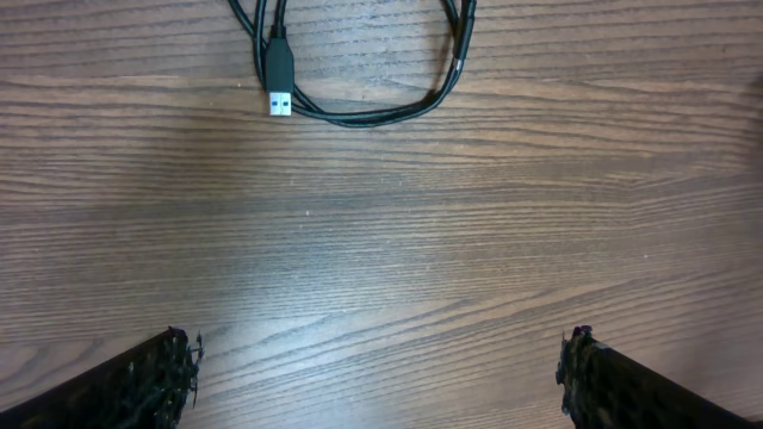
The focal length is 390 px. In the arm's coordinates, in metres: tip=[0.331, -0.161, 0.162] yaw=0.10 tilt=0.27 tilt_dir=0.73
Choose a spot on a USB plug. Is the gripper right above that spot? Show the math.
USB plug: pixel (278, 97)
Where the gripper would land: (325, 190)
Gap right in the image ≈ -0.026 m
Gap up in the image ≈ 0.059 m
Image right, in the arm's axes = (cos(yaw), sin(yaw)) = (cos(0.10), sin(0.10)) = (0.995, 0.100)
Image up, in the arm's axes = (-sin(yaw), cos(yaw)) = (-0.100, 0.995)
Move = gap right × image right + gap up × image up = -0.026 × (0.995, 0.100) + 0.059 × (-0.100, 0.995) = (-0.032, 0.056) m
Goal = tip + move = (0.331, -0.161) + (-0.032, 0.056) = (0.299, -0.105) m
Length of the move = √((-0.032)² + 0.056²) = 0.064 m
Lined up (within 0.02 m)? 0.064 ≥ 0.02, so no
